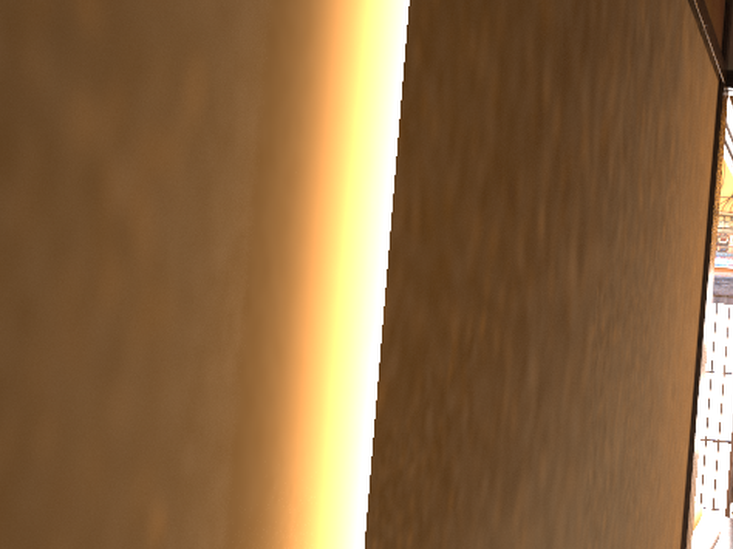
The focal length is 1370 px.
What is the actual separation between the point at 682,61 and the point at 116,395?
2294mm

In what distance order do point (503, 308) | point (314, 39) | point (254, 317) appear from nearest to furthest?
point (254, 317)
point (314, 39)
point (503, 308)

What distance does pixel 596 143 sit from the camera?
1.92 meters

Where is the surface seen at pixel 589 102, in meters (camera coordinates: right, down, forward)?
(0.30, -0.23, 1.85)

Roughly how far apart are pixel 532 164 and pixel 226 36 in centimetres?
70

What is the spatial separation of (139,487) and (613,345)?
4.92 ft

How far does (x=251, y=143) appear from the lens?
3.10 feet

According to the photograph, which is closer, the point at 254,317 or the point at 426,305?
the point at 254,317

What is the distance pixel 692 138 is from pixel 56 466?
2642 millimetres

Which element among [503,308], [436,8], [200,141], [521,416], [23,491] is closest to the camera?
[23,491]

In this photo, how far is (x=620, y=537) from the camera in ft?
8.15

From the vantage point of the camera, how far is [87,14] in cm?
72

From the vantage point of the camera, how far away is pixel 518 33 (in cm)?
142

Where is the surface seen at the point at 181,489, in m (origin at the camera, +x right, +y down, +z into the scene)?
(-0.12, 0.14, 0.87)

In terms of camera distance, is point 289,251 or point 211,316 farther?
point 289,251

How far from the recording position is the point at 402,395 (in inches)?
44.1

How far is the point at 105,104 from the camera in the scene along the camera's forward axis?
75 cm

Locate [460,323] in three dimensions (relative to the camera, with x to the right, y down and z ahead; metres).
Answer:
(0.09, 0.05, 1.28)

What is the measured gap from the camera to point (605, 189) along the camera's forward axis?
203 centimetres

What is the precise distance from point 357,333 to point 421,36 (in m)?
0.27

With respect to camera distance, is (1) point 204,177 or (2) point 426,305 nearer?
(1) point 204,177

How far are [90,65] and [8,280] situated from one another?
131 millimetres

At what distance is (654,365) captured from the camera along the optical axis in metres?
2.79
